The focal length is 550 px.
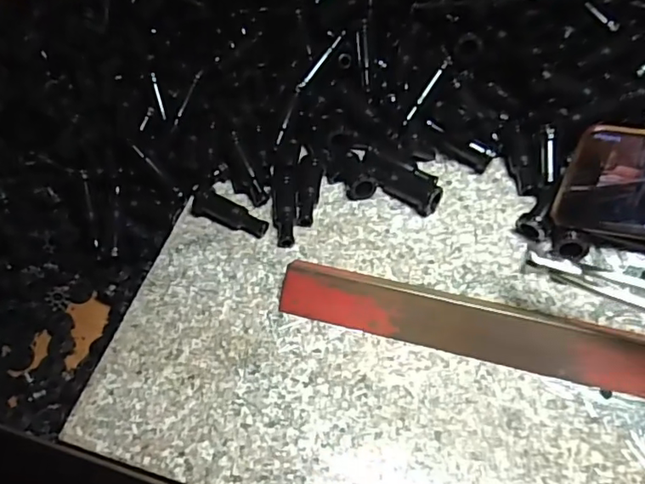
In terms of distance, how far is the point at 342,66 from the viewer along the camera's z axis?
1.757 ft

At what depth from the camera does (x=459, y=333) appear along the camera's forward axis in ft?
1.309

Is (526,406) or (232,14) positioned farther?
(232,14)

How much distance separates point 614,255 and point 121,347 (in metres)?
0.384

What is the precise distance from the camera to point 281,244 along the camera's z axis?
1.474 ft

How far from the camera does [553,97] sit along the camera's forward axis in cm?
49.3

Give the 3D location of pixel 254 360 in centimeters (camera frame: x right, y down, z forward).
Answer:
(-5.0, 8.3, 38.4)

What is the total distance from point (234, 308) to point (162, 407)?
91 millimetres

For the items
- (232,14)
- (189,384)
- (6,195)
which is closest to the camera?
(189,384)

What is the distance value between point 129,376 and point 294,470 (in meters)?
0.130

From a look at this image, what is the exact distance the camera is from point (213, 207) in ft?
1.514

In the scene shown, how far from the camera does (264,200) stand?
0.478m

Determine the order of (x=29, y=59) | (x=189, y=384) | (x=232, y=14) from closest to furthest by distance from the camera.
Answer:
1. (x=189, y=384)
2. (x=29, y=59)
3. (x=232, y=14)

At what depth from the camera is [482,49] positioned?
20.48 inches

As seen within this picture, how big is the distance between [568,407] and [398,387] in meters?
0.107

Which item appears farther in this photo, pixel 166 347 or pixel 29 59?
pixel 29 59

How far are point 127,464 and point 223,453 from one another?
61 millimetres

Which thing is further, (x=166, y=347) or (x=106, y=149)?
(x=106, y=149)

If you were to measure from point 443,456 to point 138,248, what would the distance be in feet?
0.901

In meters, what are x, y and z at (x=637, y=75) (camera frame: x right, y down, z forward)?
(0.251, -0.135, 0.493)

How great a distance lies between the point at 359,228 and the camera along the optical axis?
470 mm

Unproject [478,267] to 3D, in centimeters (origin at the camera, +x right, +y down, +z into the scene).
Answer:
(11.7, 2.0, 44.9)

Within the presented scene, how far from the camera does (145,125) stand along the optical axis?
0.483 meters
